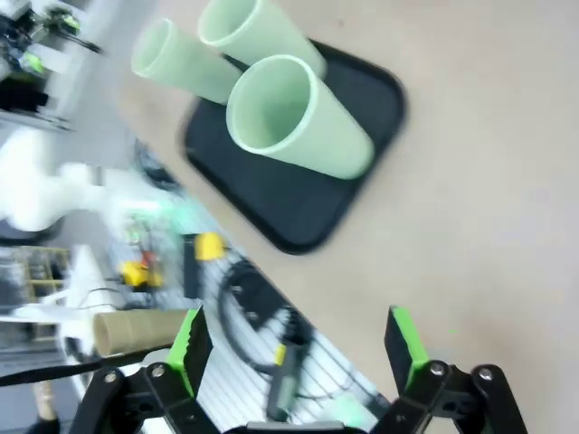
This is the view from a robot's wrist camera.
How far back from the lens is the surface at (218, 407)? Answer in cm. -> The surface at (218, 407) appears at a camera distance of 67.7cm.
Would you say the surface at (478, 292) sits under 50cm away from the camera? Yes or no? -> yes
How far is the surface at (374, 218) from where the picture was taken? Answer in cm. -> The surface at (374, 218) sits 36.7cm from the camera.
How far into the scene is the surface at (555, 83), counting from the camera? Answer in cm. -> The camera is separated from the surface at (555, 83) by 25.5cm.
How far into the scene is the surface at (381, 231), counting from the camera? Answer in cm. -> The distance between the lens and the surface at (381, 231) is 36.1cm.
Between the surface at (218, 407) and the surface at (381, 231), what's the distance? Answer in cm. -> The real-world distance between the surface at (218, 407) and the surface at (381, 231) is approximately 59.0cm.
